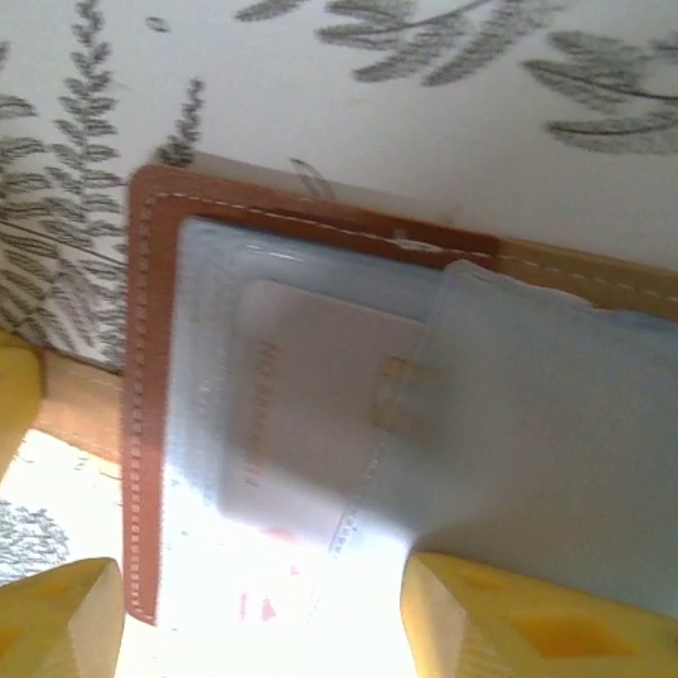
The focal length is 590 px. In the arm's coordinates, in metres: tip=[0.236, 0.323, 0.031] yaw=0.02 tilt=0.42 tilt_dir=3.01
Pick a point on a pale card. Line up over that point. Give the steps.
Pale card: pixel (303, 404)
Where the gripper would land: (298, 529)
Offset right in the picture ≈ 0.001 m
Offset up in the picture ≈ 0.026 m
Picture right, in the arm's axes = (cos(yaw), sin(yaw)) = (cos(0.02), sin(0.02)) = (1.000, 0.020)
Picture up, in the arm's axes = (-sin(yaw), cos(yaw)) = (-0.020, 1.000)
Move = offset right × picture right + offset up × picture up = 0.001 × (1.000, 0.020) + 0.026 × (-0.020, 1.000) = (0.000, 0.026) m
Goal = tip + move = (0.236, 0.323) + (0.000, 0.026) = (0.236, 0.349) m
Length of the move = √(0.000² + 0.026²) = 0.026 m
Lined up to begin with (within 0.02 m)? 0.026 ≥ 0.02, so no
